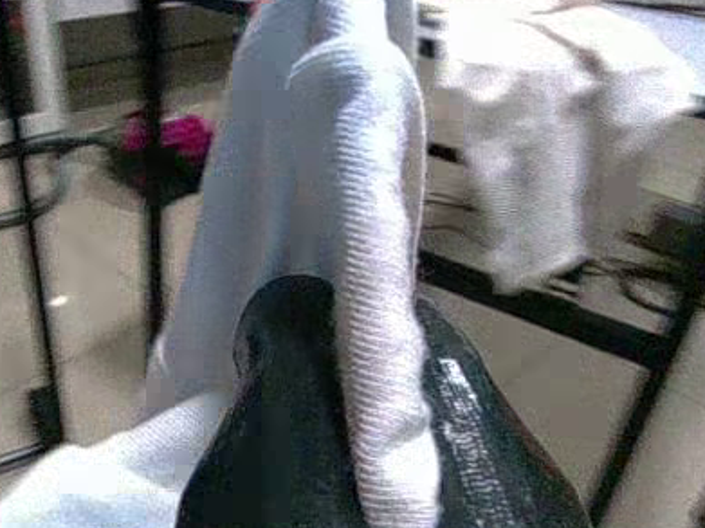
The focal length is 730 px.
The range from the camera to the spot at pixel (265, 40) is nine centimetres.
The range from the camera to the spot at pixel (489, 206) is fifty-four centimetres.
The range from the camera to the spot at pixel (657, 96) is forty-eight centimetres.
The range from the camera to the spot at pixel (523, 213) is fifty-two centimetres.
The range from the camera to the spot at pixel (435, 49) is fifty-four centimetres.
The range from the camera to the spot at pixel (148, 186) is eighty-two centimetres.
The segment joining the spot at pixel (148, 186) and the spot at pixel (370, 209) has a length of seventy-nine centimetres.
